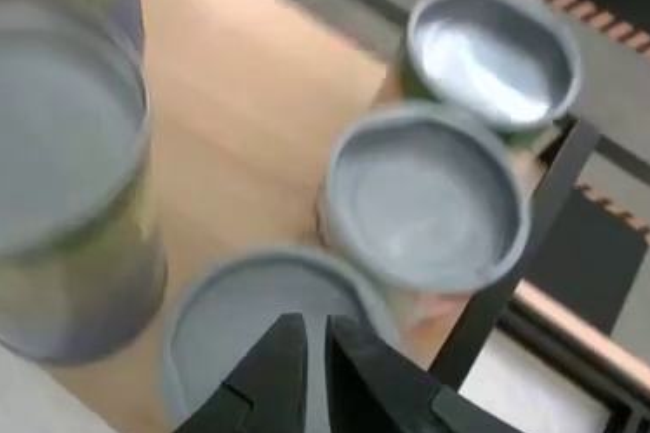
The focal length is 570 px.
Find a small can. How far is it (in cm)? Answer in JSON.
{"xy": [489, 53], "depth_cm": 20.7}
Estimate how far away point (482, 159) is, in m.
0.171
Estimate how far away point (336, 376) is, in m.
0.092
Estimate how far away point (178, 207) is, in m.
0.227
